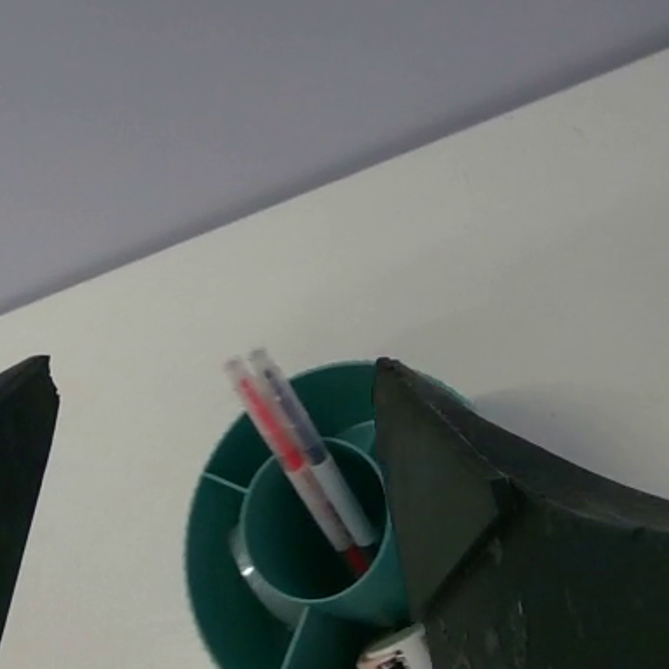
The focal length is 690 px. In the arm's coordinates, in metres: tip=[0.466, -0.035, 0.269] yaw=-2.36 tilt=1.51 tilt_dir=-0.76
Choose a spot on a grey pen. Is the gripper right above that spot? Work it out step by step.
Grey pen: pixel (319, 467)
Going straight down, the gripper lands at: (488, 597)
Gap right in the image ≈ -0.030 m
Gap up in the image ≈ 0.028 m
Image right, in the arm's axes = (cos(yaw), sin(yaw)) = (cos(-2.36), sin(-2.36)) = (-0.710, -0.704)
Image up, in the arm's axes = (-sin(yaw), cos(yaw)) = (0.704, -0.710)
Move = gap right · image right + gap up · image up = -0.030 · (-0.710, -0.704) + 0.028 · (0.704, -0.710) = (0.041, 0.001) m
Goal = tip + move = (0.466, -0.035) + (0.041, 0.001) = (0.507, -0.034) m
Length of the move = √(0.041² + 0.001²) = 0.041 m
Lined up (within 0.02 m)? 0.041 ≥ 0.02, so no
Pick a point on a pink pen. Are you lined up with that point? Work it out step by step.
Pink pen: pixel (276, 420)
Going straight down, the gripper lands at: (488, 597)
Gap right in the image ≈ -0.038 m
Gap up in the image ≈ 0.042 m
Image right, in the arm's axes = (cos(yaw), sin(yaw)) = (cos(-2.36), sin(-2.36)) = (-0.710, -0.704)
Image up, in the arm's axes = (-sin(yaw), cos(yaw)) = (0.704, -0.710)
Move = gap right · image right + gap up · image up = -0.038 · (-0.710, -0.704) + 0.042 · (0.704, -0.710) = (0.057, -0.003) m
Goal = tip + move = (0.466, -0.035) + (0.057, -0.003) = (0.523, -0.038) m
Length of the move = √(0.057² + (-0.003)²) = 0.057 m
Lined up (within 0.02 m)? 0.057 ≥ 0.02, so no
